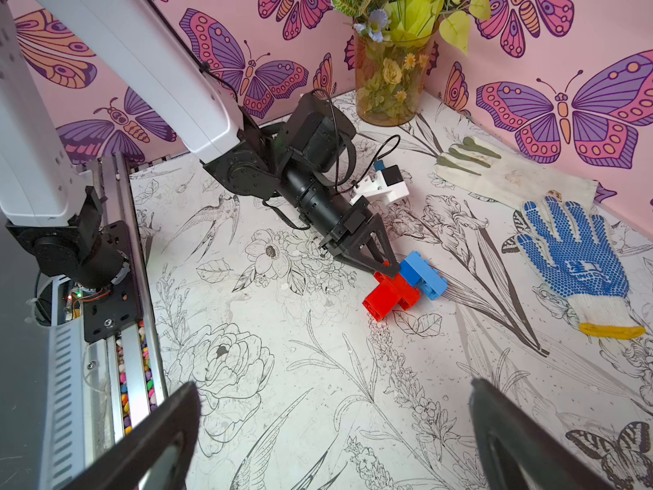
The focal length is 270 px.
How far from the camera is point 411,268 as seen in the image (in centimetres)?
37.6

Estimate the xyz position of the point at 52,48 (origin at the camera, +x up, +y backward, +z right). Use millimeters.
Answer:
(307, -469, -460)

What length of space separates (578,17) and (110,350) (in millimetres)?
824

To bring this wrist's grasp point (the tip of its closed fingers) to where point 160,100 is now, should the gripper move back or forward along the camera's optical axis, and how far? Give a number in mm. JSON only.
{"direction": "forward", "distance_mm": 151}

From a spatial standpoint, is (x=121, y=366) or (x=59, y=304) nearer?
(x=121, y=366)

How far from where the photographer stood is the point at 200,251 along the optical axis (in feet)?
1.51

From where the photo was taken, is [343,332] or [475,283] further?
[475,283]

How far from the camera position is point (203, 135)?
27.4 cm

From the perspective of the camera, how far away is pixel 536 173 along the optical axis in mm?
496

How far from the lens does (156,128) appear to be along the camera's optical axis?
0.62 m

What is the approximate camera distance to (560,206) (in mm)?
447

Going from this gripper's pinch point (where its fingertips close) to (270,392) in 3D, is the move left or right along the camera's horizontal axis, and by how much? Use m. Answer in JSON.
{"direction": "left", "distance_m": 0.071}

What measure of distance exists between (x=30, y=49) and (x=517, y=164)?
0.86m

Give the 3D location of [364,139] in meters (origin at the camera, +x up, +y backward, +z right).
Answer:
(0.215, -0.596, 0.083)

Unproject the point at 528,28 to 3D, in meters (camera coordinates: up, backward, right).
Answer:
(0.359, -0.475, 0.361)

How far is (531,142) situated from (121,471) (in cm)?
71.5

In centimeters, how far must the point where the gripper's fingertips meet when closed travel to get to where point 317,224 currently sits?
27.8

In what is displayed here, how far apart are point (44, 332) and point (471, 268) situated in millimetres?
618

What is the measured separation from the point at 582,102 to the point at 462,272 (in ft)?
1.16

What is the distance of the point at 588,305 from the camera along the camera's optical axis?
1.192 ft

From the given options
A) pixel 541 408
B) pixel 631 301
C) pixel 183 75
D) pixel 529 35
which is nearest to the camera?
pixel 183 75

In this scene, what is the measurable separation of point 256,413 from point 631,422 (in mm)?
421

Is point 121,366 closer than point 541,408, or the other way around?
point 541,408

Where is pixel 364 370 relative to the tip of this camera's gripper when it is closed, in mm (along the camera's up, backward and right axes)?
(-97, -250, 45)

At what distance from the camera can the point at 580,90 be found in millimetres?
448

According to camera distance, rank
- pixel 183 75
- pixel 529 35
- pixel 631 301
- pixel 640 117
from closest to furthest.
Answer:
1. pixel 183 75
2. pixel 631 301
3. pixel 640 117
4. pixel 529 35

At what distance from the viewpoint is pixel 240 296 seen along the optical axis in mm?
412
